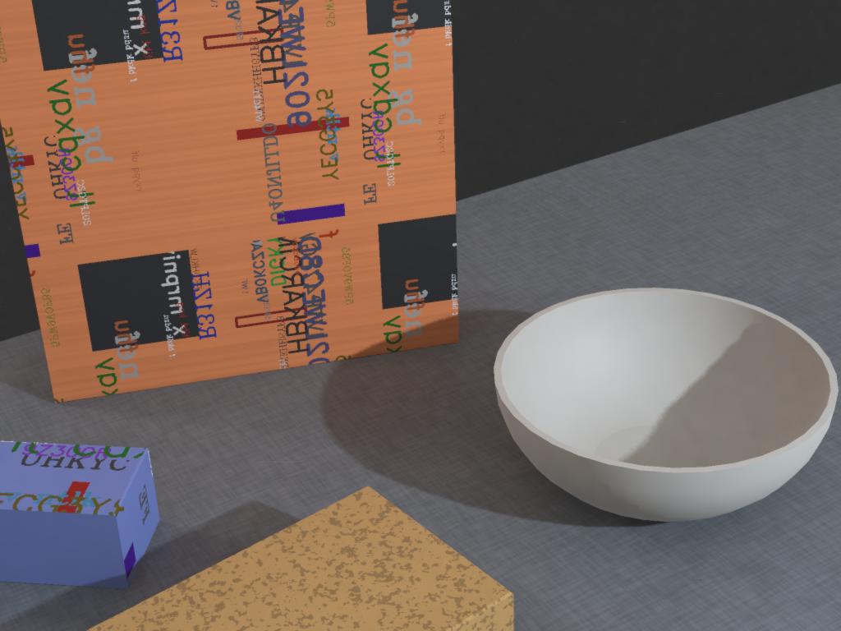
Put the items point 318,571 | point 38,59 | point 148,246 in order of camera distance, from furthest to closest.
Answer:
point 148,246 → point 38,59 → point 318,571

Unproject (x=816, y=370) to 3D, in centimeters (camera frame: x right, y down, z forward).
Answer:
(16.4, 2.3, 60.1)

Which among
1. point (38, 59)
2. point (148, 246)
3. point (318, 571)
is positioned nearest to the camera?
point (318, 571)

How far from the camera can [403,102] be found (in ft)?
2.105

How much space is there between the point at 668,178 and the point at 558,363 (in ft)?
0.844

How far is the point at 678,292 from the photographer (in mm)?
648

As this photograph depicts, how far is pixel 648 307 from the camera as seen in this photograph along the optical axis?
65.2 cm

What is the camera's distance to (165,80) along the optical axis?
61.2cm

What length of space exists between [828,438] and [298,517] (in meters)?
0.232

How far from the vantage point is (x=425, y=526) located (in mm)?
590

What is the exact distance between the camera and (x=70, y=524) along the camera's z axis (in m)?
0.549

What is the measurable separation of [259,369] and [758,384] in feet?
0.758

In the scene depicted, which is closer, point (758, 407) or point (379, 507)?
point (379, 507)

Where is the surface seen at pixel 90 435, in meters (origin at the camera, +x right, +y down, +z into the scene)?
(-0.148, 0.054, 0.653)

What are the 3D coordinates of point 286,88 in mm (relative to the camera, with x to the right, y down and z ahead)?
(-58, -98, 626)

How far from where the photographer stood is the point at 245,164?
2.096 ft

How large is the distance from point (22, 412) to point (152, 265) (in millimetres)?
94

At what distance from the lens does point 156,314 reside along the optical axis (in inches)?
26.18

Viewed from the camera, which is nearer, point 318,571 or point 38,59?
point 318,571

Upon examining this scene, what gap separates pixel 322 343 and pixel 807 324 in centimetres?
23.8

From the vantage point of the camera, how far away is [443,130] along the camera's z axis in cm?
65.3

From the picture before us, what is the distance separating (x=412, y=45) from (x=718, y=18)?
101.01 inches

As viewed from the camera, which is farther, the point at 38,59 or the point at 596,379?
the point at 596,379
